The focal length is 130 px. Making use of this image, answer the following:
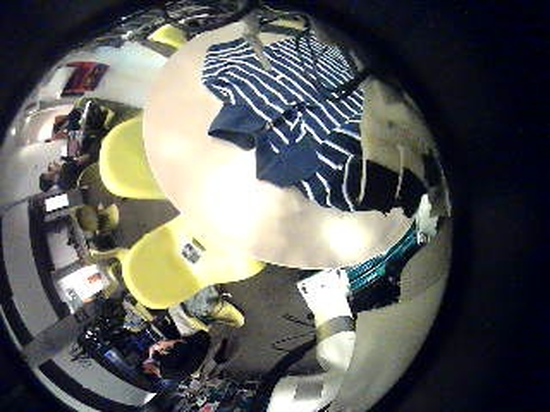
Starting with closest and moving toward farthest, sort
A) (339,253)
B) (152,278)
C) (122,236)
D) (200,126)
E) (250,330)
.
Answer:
(339,253), (200,126), (152,278), (250,330), (122,236)

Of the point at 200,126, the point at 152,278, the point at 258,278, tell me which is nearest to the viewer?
the point at 200,126

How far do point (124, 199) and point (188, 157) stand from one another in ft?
7.233

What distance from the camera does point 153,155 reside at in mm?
327

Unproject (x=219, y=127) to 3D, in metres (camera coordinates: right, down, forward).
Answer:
(-0.008, -0.187, 0.200)

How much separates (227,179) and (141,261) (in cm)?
65.5

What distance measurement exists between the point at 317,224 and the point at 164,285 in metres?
0.777

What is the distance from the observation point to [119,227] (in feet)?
6.922

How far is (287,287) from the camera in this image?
3.443 ft

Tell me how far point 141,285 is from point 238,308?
115.6 centimetres

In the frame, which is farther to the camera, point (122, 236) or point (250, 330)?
point (122, 236)

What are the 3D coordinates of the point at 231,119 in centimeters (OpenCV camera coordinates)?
(1.4, -20.3, 19.3)

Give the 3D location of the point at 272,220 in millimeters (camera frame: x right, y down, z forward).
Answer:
(98, -16, 248)

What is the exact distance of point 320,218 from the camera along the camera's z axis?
0.680 feet

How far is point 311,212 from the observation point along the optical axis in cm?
21.2

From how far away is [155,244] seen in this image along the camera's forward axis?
0.705 meters

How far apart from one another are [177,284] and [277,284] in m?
0.876

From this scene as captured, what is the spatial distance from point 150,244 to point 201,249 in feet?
0.995

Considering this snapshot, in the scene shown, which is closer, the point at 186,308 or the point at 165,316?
the point at 186,308

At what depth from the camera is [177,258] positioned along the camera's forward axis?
0.819 meters

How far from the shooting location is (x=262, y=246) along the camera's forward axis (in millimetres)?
271

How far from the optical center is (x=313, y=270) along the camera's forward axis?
0.988 feet

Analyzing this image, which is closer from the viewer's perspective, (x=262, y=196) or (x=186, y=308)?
(x=262, y=196)
